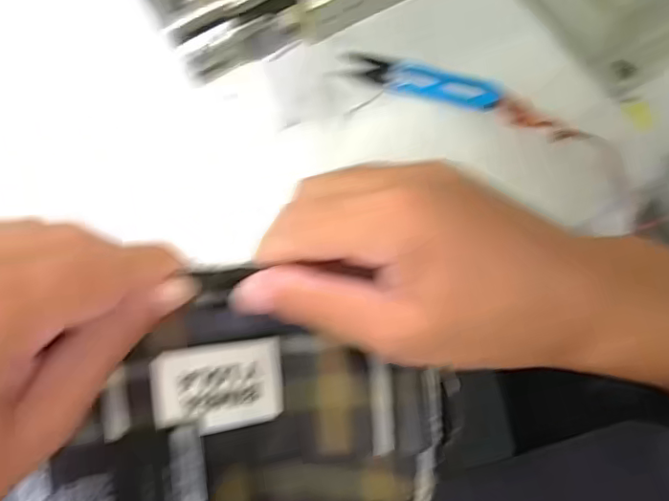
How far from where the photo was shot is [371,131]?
0.35 metres

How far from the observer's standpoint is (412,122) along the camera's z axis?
348mm

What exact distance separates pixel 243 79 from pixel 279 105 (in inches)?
1.17

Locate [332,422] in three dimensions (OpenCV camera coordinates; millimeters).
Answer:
(-1, 76, 248)

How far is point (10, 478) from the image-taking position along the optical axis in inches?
6.83

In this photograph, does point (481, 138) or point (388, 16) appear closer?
point (481, 138)

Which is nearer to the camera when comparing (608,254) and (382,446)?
(608,254)

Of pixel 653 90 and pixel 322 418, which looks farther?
pixel 653 90

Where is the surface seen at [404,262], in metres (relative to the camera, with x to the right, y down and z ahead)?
(0.024, 0.004, 0.191)

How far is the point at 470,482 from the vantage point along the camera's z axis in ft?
1.52

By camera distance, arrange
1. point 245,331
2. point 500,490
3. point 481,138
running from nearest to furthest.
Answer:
point 245,331
point 481,138
point 500,490

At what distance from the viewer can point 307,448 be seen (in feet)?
0.83

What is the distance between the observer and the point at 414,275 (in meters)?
0.19

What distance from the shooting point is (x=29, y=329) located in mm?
164

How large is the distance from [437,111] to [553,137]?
7.2 centimetres

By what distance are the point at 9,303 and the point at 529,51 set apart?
350mm

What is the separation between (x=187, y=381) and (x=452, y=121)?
0.728 feet

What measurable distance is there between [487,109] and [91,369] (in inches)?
10.57

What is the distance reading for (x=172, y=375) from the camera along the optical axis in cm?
22.6

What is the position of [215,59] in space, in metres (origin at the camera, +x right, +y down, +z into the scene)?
(-0.049, -0.079, 0.233)

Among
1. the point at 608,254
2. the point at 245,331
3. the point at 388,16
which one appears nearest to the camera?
the point at 608,254

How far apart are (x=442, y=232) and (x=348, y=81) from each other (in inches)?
8.09

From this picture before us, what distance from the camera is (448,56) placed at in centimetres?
40.7
